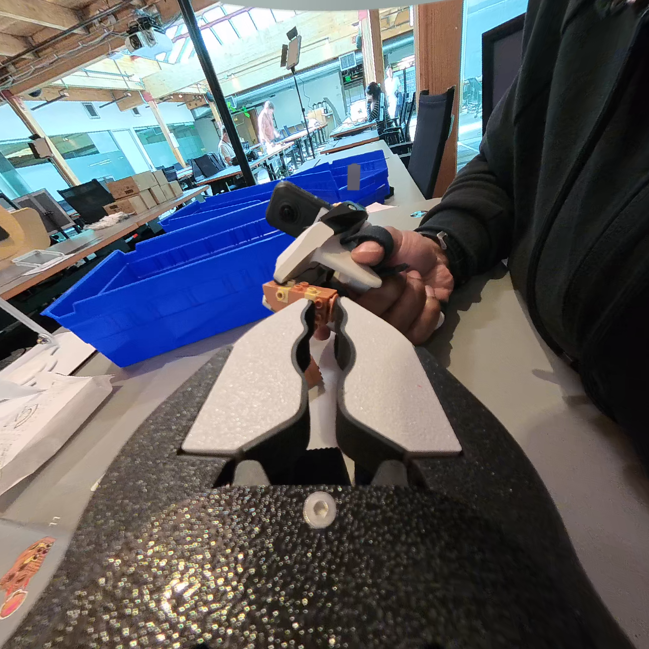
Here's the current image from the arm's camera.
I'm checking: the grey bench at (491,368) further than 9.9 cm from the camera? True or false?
true
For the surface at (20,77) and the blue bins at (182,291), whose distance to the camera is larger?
the surface at (20,77)
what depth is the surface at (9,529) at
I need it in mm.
179 mm
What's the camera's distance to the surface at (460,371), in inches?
8.9 in
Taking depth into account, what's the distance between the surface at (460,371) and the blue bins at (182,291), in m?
0.298 m
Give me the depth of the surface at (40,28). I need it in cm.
423.9 cm
